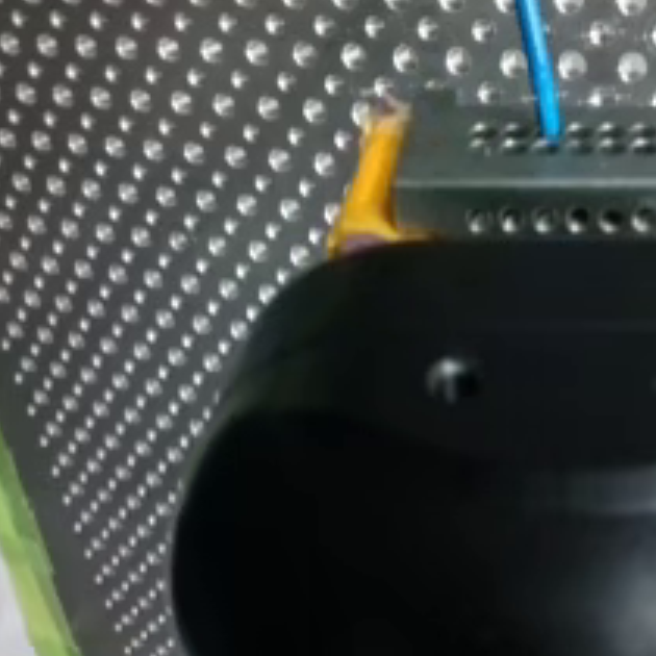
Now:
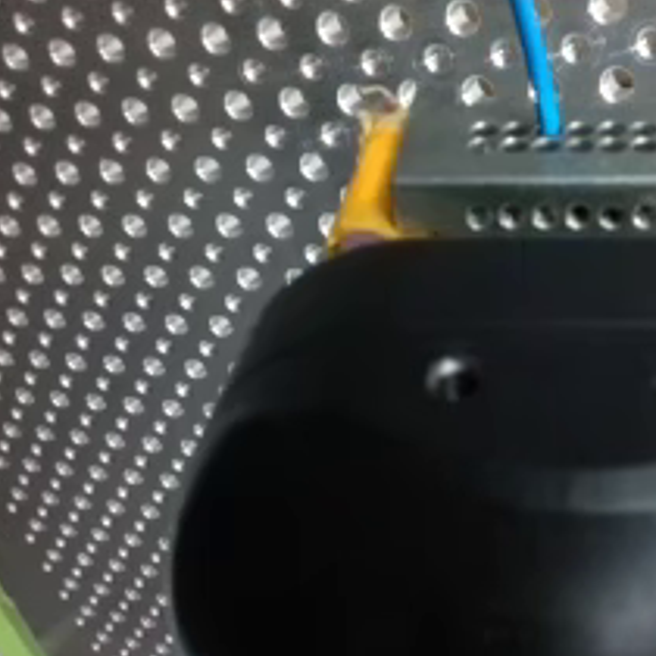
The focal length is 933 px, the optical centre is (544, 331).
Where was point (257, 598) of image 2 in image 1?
on the gripper
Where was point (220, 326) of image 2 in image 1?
hidden
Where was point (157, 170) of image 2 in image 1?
hidden
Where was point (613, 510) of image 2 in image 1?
moved
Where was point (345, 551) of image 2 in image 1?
on the gripper
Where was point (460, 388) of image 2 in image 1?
on the gripper
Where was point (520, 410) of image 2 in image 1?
on the gripper
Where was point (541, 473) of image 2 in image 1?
on the gripper
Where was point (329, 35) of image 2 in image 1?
hidden
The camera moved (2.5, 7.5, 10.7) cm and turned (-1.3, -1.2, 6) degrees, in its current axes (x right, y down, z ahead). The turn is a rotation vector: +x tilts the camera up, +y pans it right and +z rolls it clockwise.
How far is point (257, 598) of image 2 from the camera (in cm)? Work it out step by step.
Same point in image 1: it moves with the camera, so can't triangulate
Depth ≈ 7.4 cm
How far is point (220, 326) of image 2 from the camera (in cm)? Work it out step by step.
Same point in image 1: hidden, so can't triangulate
Depth ≈ 34.7 cm
